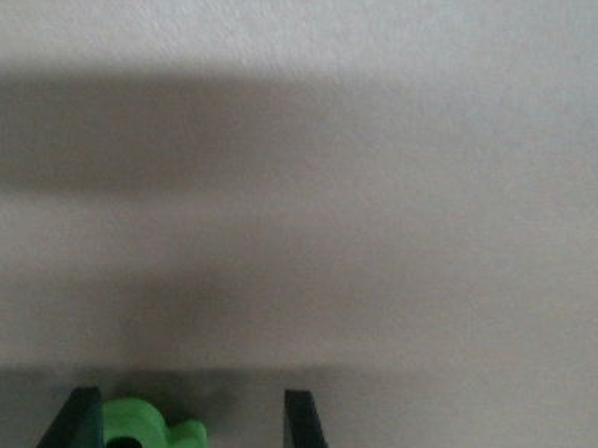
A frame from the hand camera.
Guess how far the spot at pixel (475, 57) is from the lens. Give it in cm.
approx. 15.4 centimeters
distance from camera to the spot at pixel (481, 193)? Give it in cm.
approx. 16.3 centimeters
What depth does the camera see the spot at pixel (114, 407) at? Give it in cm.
approx. 15.9 centimeters
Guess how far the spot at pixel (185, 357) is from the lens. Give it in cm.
approx. 16.3 centimeters
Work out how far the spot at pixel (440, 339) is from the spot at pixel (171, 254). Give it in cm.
approx. 7.9 centimeters
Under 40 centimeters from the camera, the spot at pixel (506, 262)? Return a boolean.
true
